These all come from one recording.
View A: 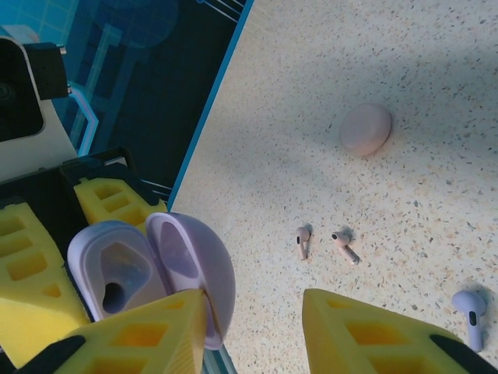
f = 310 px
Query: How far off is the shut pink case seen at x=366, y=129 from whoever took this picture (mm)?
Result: About 265 millimetres.
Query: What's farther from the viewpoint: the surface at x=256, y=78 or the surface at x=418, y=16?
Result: The surface at x=256, y=78.
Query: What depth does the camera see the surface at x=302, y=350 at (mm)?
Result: About 279 millimetres.
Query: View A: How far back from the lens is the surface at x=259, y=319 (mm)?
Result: About 341 millimetres.
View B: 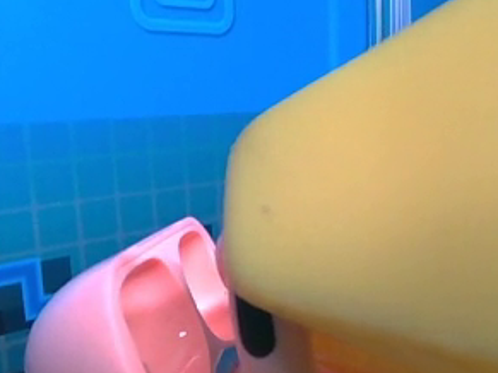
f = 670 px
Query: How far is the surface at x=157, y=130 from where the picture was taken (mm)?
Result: About 611 millimetres.
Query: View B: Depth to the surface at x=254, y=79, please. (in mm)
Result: About 683 millimetres.
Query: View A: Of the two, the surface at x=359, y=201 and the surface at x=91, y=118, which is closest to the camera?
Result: The surface at x=359, y=201.
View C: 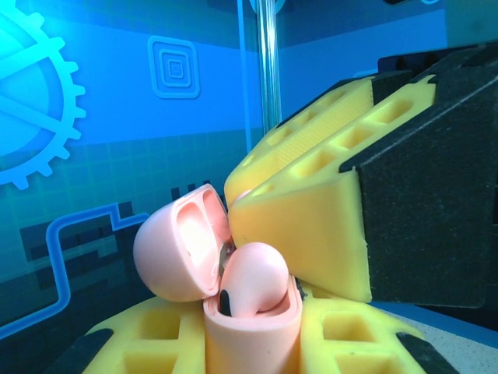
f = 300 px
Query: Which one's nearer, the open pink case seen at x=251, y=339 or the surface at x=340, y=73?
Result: The open pink case seen at x=251, y=339.
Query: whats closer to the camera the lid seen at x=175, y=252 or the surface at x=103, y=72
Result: The lid seen at x=175, y=252.
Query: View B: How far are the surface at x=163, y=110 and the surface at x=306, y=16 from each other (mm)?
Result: About 214 millimetres.
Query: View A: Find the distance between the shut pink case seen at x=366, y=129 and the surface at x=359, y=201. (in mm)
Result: About 65 millimetres.
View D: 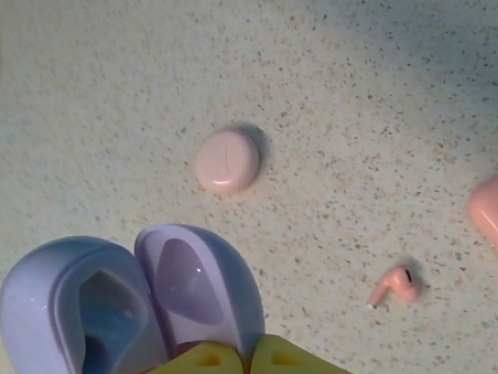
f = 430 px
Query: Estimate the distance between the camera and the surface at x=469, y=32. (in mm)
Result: About 292 millimetres.
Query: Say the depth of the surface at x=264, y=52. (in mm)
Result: About 350 millimetres.
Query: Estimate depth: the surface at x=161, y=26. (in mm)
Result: About 402 millimetres.
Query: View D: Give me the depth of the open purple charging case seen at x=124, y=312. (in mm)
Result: About 80 millimetres.
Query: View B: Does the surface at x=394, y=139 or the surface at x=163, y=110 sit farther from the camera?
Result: The surface at x=163, y=110.
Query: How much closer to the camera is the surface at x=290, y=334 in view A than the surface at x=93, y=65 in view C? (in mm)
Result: 199 millimetres.
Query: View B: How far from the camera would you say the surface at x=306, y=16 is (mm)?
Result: About 727 millimetres.
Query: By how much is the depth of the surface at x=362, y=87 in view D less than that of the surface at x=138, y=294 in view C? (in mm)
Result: 279 millimetres.
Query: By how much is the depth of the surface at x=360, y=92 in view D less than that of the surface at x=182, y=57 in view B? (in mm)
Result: 315 millimetres.
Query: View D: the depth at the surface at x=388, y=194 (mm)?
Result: About 281 millimetres.
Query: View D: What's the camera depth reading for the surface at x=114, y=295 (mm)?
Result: About 79 millimetres.
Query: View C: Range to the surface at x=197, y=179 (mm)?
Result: About 675 millimetres.
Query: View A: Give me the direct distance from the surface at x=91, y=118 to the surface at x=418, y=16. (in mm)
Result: About 619 millimetres.
